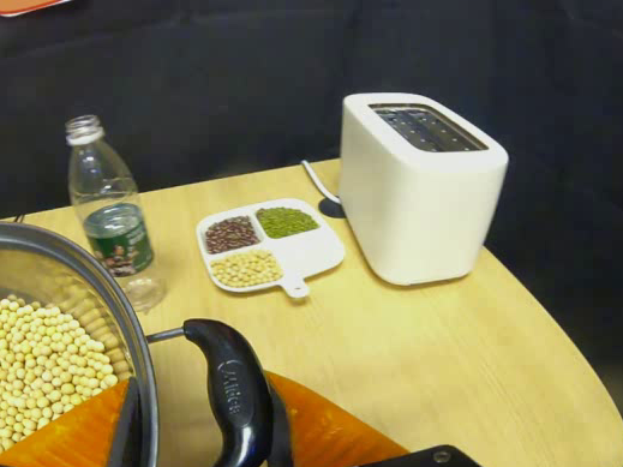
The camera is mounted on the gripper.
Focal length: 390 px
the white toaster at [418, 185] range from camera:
32.7 centimeters.
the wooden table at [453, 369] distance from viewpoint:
32.6 centimeters.
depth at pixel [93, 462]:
6.9 centimeters.
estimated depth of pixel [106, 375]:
15.8 centimeters.
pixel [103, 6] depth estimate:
42.7 centimeters.
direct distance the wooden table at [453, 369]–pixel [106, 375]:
29.6 centimeters.
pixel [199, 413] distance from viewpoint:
27.7 centimeters.
